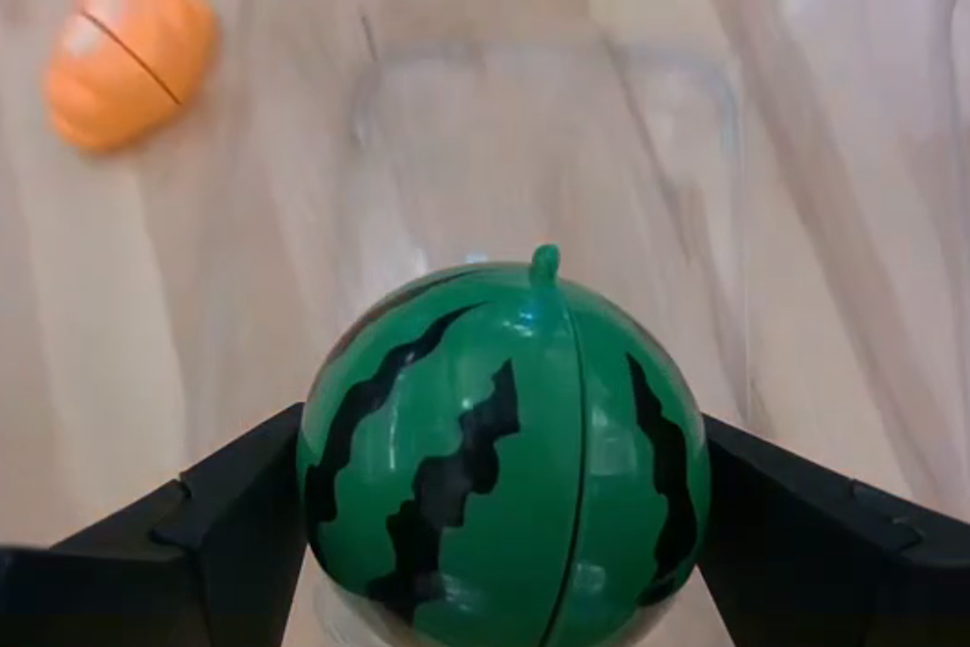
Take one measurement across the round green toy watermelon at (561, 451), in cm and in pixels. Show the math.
Real size: about 5.8 cm
Opposite edges: (296, 451), (707, 451)
Size in pixels = 707 - 296 = 411 px
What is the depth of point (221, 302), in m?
0.222
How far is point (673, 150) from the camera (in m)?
0.226
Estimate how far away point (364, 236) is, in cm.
22.4
